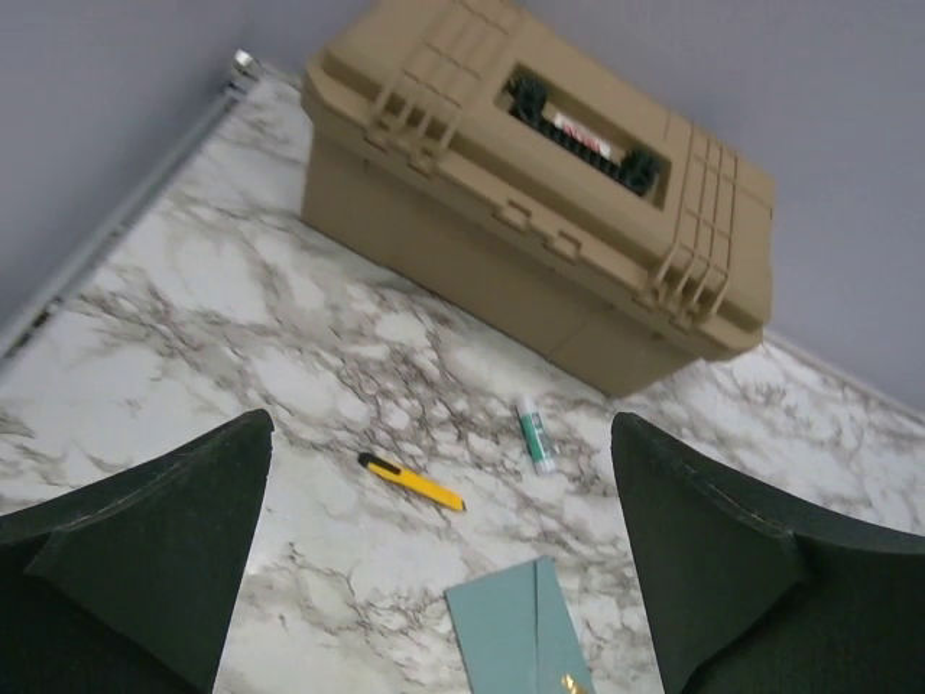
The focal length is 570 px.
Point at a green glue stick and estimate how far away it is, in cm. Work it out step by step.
Position in the image: (531, 422)
Edges: (522, 396), (547, 471)
Apparent size = sqrt((547 - 522)^2 + (471 - 396)^2) = 79 px
True size: about 8.0 cm
Distance from the camera = focal length * true size / apparent size = 570 * 8.0 / 79 = 57.7 cm
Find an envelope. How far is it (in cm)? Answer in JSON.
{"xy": [512, 622], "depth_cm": 49.2}
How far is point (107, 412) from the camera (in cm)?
44.3
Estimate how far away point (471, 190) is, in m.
0.450
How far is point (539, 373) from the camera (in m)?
0.630
